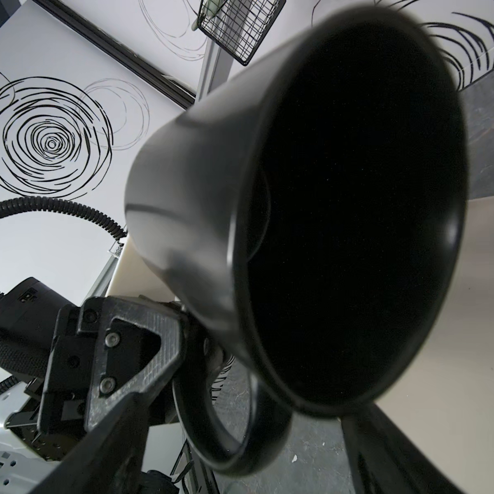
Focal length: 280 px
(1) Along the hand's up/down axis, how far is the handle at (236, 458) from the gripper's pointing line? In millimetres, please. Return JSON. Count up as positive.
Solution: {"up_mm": -4}
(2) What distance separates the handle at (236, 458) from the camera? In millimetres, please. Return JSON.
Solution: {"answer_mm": 83}
